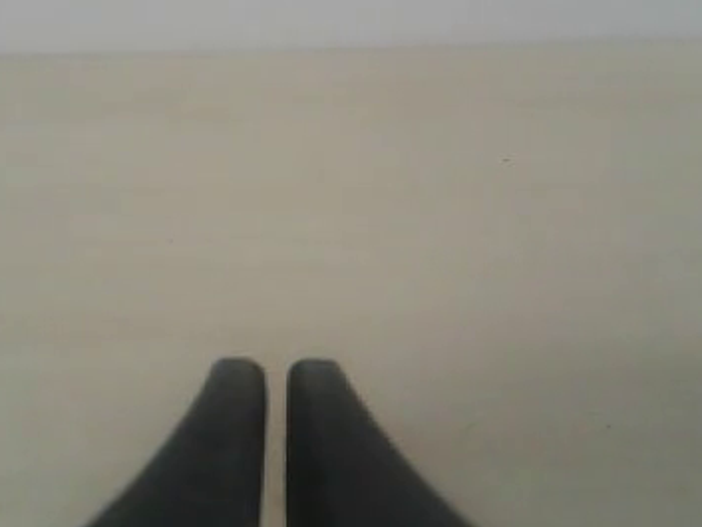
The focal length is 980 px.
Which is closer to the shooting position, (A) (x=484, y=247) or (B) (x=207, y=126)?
(A) (x=484, y=247)

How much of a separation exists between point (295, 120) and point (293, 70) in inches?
2.79

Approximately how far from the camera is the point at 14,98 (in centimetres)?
60.2

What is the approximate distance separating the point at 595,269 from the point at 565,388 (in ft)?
0.274

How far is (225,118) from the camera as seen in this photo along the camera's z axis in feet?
1.911

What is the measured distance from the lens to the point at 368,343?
40.8cm

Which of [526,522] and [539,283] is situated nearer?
[526,522]

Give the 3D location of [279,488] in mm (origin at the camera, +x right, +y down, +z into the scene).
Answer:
(-7, 23, 101)

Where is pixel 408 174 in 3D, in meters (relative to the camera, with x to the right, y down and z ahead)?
(0.031, -0.048, 0.527)

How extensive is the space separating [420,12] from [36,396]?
0.383 meters

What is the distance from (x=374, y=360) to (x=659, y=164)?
0.226m

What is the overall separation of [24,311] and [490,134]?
27.9 centimetres

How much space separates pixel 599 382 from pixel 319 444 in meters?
0.317

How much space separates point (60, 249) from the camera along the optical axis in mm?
471

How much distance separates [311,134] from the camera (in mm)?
566

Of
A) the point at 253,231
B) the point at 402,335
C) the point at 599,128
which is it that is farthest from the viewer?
the point at 599,128

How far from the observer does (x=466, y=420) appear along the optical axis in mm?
376

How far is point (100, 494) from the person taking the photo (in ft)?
1.148

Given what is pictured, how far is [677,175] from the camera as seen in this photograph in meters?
0.524

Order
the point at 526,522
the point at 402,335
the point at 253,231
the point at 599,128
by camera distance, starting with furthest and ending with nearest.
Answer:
the point at 599,128, the point at 253,231, the point at 402,335, the point at 526,522

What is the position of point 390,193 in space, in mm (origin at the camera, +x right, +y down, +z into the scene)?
(21, -36, 509)

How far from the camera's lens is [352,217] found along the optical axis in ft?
1.612
